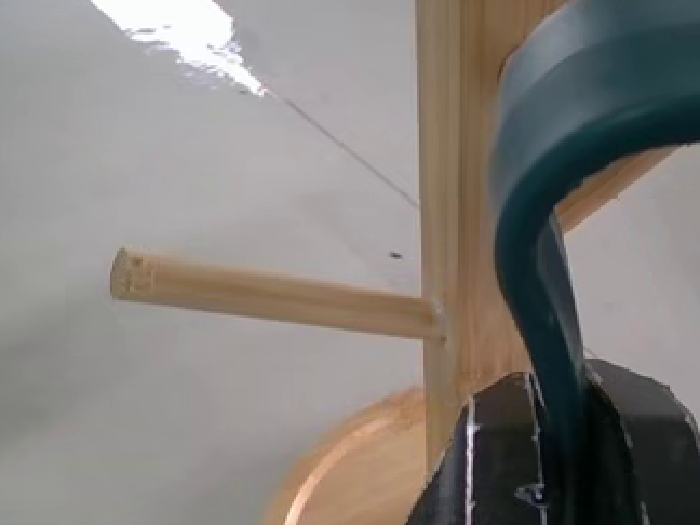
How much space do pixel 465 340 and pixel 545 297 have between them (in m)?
0.101

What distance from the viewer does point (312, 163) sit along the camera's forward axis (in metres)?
0.422

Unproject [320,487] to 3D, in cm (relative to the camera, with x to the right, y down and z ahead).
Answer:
(-0.9, 7.0, 26.8)

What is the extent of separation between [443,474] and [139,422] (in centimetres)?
24.6

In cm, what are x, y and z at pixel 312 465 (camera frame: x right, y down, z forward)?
(-1.1, 6.4, 26.9)

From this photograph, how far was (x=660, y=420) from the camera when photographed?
0.074m

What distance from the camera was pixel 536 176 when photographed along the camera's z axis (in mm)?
61

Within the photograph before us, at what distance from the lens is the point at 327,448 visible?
274 millimetres

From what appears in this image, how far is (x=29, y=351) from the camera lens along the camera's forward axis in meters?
0.333

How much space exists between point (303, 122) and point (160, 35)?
12.7cm

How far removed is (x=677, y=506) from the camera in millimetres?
64

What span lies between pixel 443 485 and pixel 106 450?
0.801 feet

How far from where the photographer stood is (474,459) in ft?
0.238

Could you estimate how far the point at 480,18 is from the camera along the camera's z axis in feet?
0.428

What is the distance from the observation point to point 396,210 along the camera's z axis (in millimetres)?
390

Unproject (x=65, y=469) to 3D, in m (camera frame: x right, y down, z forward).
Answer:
(-0.092, 0.068, 0.291)

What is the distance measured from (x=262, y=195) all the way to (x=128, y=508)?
0.557 ft

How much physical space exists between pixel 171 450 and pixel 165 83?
251 mm
